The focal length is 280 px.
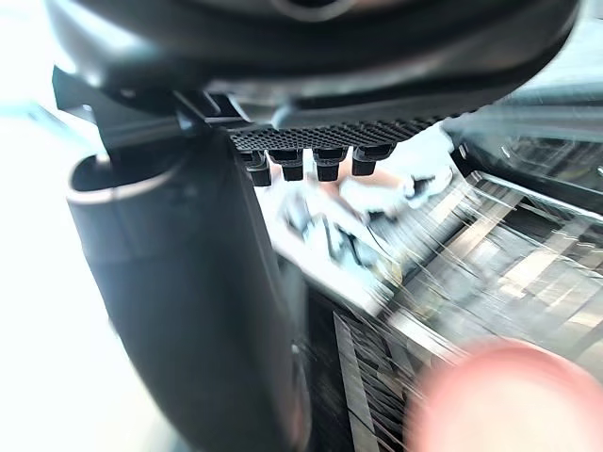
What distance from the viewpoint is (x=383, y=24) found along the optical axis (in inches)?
1.52

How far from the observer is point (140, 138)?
4.7 cm

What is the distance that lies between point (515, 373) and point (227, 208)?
0.312 m

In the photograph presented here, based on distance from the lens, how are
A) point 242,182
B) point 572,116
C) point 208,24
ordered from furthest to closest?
1. point 572,116
2. point 242,182
3. point 208,24

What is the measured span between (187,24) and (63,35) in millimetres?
18

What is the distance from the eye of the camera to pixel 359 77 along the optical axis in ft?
0.146

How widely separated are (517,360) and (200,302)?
314 millimetres

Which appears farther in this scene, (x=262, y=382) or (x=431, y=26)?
(x=262, y=382)

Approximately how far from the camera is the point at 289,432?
7.3 centimetres

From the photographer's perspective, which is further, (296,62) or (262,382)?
(262,382)

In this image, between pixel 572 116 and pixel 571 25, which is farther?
pixel 572 116

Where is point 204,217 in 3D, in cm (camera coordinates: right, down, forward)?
(-1.8, -0.2, 5.1)

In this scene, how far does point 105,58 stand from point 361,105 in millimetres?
40

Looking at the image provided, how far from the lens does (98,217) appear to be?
0.045m

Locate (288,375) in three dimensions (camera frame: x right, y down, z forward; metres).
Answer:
(-0.005, 0.036, 0.071)

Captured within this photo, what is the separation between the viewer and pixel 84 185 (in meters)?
0.047

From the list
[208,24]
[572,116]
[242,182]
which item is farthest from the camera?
[572,116]

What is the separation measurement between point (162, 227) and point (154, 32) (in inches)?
1.09

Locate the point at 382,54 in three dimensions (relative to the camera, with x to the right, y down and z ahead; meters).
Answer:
(0.011, -0.026, 0.042)

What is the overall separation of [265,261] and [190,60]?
40 millimetres

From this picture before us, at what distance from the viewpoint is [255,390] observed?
0.203 ft

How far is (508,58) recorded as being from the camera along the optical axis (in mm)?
42

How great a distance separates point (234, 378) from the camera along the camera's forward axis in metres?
0.059
